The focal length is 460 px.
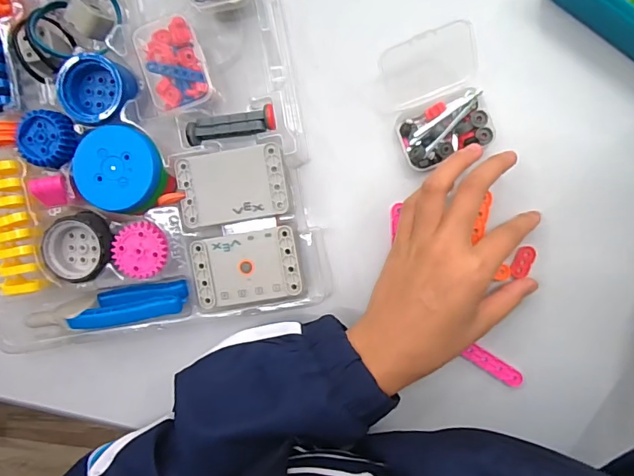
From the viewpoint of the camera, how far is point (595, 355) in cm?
33.8

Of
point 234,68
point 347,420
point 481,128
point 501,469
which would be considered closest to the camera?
point 501,469

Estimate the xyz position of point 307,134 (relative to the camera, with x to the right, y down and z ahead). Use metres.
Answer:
(-0.007, -0.079, 0.350)

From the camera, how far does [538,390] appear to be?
34.0 cm

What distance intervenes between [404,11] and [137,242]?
0.853ft

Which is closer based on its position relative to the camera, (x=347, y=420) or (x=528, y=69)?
(x=347, y=420)

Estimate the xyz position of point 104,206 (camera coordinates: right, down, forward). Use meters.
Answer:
(-0.154, -0.023, 0.330)

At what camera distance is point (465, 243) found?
28.5cm

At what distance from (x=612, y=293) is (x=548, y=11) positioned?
0.693 ft

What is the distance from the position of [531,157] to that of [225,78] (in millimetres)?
242

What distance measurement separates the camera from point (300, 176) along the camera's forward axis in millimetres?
352

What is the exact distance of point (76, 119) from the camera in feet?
1.100

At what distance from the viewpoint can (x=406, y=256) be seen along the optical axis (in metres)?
0.299

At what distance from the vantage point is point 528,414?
33.9 centimetres

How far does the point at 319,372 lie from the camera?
0.290 meters

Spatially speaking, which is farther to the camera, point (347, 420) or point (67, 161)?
point (67, 161)

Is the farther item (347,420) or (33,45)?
(33,45)

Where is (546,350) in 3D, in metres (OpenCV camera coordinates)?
(0.173, 0.085, 0.342)

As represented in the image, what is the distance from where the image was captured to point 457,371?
35.3 cm

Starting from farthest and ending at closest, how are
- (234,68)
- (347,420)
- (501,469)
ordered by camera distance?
1. (234,68)
2. (347,420)
3. (501,469)

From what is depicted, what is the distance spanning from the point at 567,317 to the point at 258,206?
0.804 ft

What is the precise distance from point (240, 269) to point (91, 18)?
206 millimetres

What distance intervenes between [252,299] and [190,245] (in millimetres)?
59
